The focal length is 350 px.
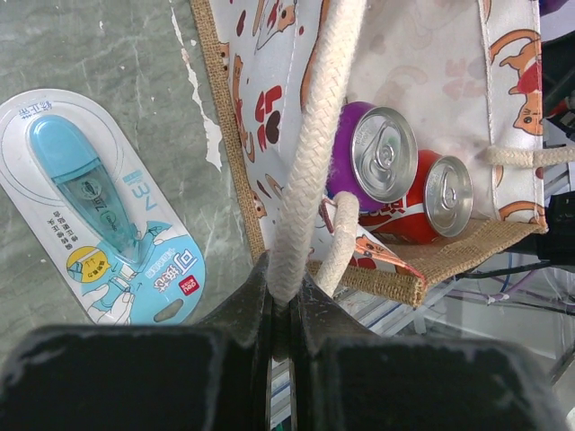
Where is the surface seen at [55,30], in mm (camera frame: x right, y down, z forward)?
(-135, -109, 203)

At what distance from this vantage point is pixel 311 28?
135 millimetres

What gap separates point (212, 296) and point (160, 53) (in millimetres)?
175

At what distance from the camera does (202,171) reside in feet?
0.84

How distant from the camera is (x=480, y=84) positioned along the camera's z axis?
23.0 centimetres

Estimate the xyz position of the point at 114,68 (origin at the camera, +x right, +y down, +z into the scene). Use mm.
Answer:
(-109, -95, 221)

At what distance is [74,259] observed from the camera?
21.0 cm

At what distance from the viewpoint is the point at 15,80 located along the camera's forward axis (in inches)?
7.61

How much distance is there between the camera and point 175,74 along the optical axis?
0.794ft

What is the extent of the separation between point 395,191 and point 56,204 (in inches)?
7.75

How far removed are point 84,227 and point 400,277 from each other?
184 millimetres

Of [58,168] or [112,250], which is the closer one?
[58,168]

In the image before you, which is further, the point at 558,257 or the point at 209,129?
the point at 558,257

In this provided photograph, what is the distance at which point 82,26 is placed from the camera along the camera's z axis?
210mm

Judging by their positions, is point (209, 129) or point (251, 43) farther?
point (209, 129)

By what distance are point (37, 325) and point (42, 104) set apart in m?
0.13

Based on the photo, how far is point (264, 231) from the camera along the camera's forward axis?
0.909ft

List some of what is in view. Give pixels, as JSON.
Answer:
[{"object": "cream handle", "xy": [314, 153]}]
